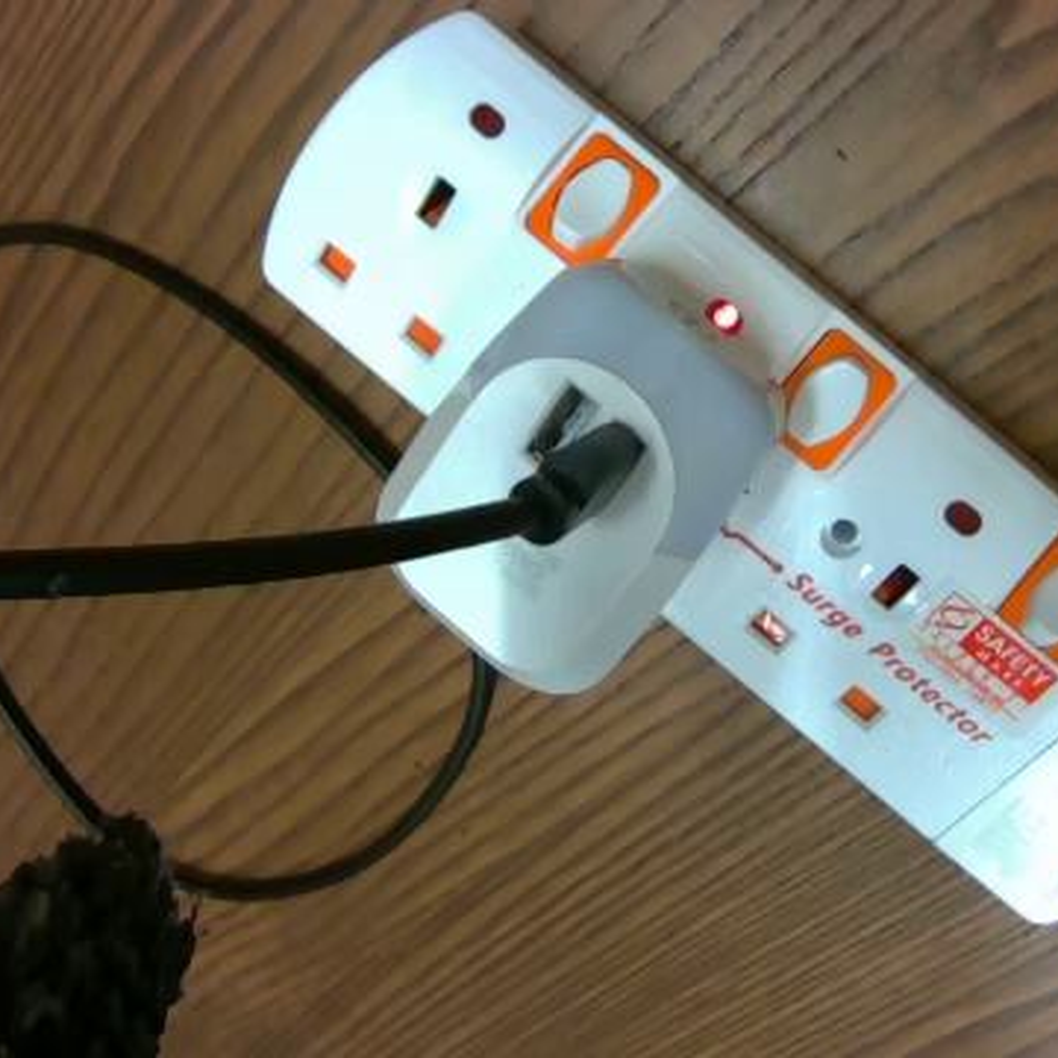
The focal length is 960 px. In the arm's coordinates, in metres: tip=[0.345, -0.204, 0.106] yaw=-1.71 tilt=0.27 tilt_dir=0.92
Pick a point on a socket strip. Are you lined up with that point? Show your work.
Socket strip: at (918, 601)
Spot straight below the gripper: (778, 577)
Gap right in the picture ≈ 0.026 m
Gap up in the picture ≈ -0.002 m
Picture right, in the arm's axes = (cos(yaw), sin(yaw)) = (cos(-1.71), sin(-1.71)) = (-0.139, -0.990)
Picture up, in the arm's axes = (-sin(yaw), cos(yaw)) = (0.990, -0.139)
Move = gap right · picture right + gap up · picture up = 0.026 · (-0.139, -0.990) + (-0.002) · (0.990, -0.139) = (-0.006, -0.025) m
Target = tip + move = (0.345, -0.204) + (-0.006, -0.025) = (0.339, -0.229) m
Distance to move = √((-0.006)² + (-0.025)²) = 0.026 m
Lined up (within 0.02 m)? 0.026 ≥ 0.02, so no
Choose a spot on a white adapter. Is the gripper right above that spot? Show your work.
White adapter: at (592, 362)
Spot straight below the gripper: (778, 577)
Gap right in the picture ≈ -0.025 m
Gap up in the picture ≈ 0.042 m
Picture right, in the arm's axes = (cos(yaw), sin(yaw)) = (cos(-1.71), sin(-1.71)) = (-0.139, -0.990)
Picture up, in the arm's axes = (-sin(yaw), cos(yaw)) = (0.990, -0.139)
Move = gap right · picture right + gap up · picture up = -0.025 · (-0.139, -0.990) + 0.042 · (0.990, -0.139) = (0.045, 0.019) m
Target = tip + move = (0.345, -0.204) + (0.045, 0.019) = (0.390, -0.185) m
Distance to move = √(0.045² + 0.019²) = 0.049 m
Lined up (within 0.02 m)? 0.049 ≥ 0.02, so no
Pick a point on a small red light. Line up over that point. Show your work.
Small red light: at (736, 318)
Spot straight below the gripper: (778, 577)
Gap right in the picture ≈ -0.009 m
Gap up in the picture ≈ 0.046 m
Picture right, in the arm's axes = (cos(yaw), sin(yaw)) = (cos(-1.71), sin(-1.71)) = (-0.139, -0.990)
Picture up, in the arm's axes = (-sin(yaw), cos(yaw)) = (0.990, -0.139)
Move = gap right · picture right + gap up · picture up = -0.009 · (-0.139, -0.990) + 0.046 · (0.990, -0.139) = (0.047, 0.003) m
Target = tip + move = (0.345, -0.204) + (0.047, 0.003) = (0.392, -0.201) m
Distance to move = √(0.047² + 0.003²) = 0.047 m
Lined up to begin with (within 0.02 m)? 0.047 ≥ 0.02, so no
